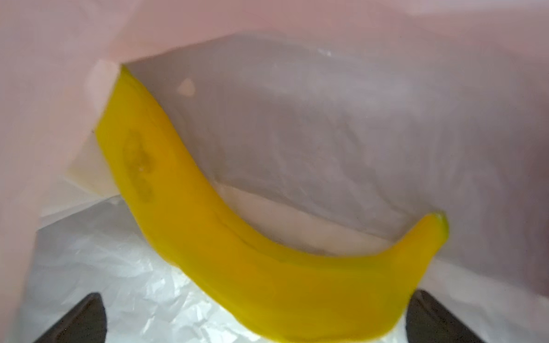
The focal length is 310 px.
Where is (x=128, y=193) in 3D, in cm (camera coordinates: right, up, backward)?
(-5.9, -0.8, -12.2)

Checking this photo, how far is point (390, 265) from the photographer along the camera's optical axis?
13.3 cm

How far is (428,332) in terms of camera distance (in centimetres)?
9.3

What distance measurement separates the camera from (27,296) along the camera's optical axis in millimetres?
157

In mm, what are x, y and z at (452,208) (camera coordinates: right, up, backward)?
(74, -13, -139)

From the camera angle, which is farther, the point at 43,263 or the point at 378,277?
the point at 43,263

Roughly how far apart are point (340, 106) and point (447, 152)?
0.048 m

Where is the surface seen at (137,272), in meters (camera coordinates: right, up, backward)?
(-0.067, -0.045, -0.151)

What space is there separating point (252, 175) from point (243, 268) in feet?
0.126

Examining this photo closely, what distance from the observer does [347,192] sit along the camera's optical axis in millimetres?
141

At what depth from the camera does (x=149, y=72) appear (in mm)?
143

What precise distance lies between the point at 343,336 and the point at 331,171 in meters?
0.060

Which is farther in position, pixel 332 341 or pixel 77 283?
pixel 77 283

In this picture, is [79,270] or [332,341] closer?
[332,341]

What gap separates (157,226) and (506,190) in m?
0.142

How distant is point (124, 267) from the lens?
0.496 ft

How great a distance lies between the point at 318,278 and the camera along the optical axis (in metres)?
0.129

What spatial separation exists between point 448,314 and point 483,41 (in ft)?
0.341

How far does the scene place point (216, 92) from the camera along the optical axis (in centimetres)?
14.2

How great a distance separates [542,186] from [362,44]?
3.54 inches

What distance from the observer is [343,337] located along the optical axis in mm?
128
